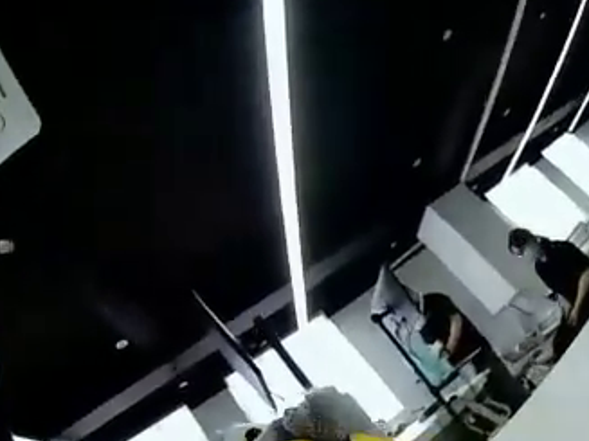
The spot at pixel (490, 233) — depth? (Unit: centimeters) I'd say 444.6cm.
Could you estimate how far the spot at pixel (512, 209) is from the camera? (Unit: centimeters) 487.9cm or so.
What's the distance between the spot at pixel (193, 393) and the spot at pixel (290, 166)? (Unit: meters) Estimated: 3.317m.
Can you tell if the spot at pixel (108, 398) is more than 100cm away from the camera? yes
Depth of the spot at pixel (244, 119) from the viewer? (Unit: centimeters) Depth: 244.9cm.
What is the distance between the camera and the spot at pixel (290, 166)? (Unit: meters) 2.565m.
